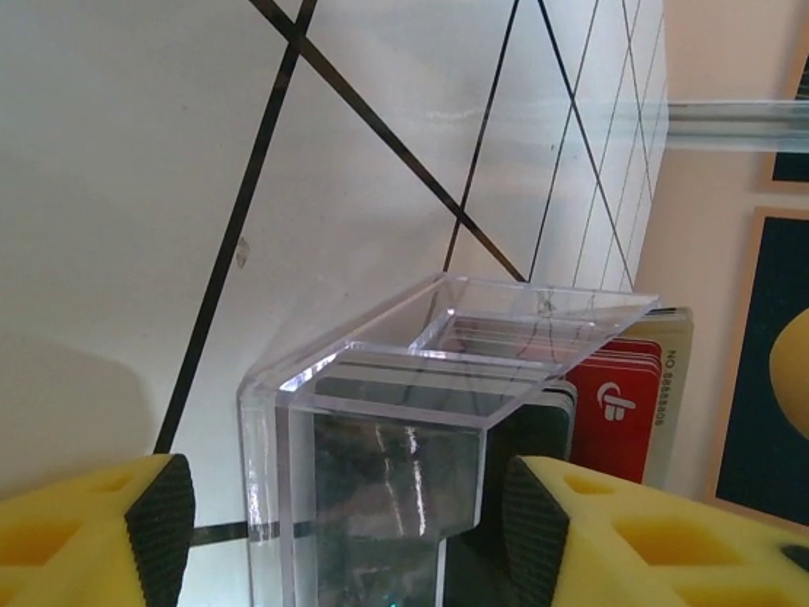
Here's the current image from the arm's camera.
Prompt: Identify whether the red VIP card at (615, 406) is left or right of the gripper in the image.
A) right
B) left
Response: A

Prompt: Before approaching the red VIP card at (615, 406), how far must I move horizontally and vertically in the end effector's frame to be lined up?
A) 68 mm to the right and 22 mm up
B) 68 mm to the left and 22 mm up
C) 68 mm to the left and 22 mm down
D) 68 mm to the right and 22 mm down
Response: D

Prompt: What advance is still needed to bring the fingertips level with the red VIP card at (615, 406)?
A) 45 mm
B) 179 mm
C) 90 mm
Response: A

